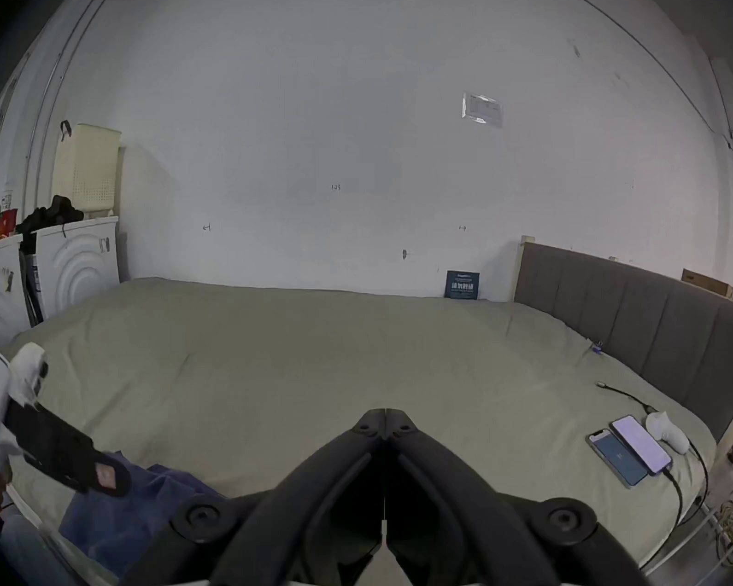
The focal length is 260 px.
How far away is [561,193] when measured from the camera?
1.114 meters

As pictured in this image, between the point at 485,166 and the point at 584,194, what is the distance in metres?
0.707

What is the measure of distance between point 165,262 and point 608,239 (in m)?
2.666

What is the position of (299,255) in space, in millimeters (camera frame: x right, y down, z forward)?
(-312, -174, 1181)

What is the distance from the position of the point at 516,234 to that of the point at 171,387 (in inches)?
57.71

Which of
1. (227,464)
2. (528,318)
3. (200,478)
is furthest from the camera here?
(528,318)

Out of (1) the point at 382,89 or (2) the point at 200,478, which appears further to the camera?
(1) the point at 382,89

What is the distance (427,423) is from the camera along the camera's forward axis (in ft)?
1.293

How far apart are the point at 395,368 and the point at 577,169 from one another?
5.058ft

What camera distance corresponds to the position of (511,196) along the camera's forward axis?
1.126 meters

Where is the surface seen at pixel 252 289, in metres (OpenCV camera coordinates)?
(-0.511, -0.017, 1.110)

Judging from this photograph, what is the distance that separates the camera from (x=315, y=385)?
478 millimetres

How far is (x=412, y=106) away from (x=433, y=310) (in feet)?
3.090

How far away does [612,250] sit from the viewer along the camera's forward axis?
120.2 cm

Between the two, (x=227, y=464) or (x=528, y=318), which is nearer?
(x=227, y=464)

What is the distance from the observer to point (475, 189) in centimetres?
112.1

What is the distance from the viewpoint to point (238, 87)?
3.086 ft

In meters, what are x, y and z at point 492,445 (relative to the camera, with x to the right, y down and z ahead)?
(0.197, 0.245, 0.338)

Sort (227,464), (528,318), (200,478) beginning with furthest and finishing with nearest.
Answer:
(528,318), (227,464), (200,478)

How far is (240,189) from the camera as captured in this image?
3.575 ft

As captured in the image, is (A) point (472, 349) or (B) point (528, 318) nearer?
(A) point (472, 349)

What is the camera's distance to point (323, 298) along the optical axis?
106.1 cm

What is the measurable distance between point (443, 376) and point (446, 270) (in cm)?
78.4
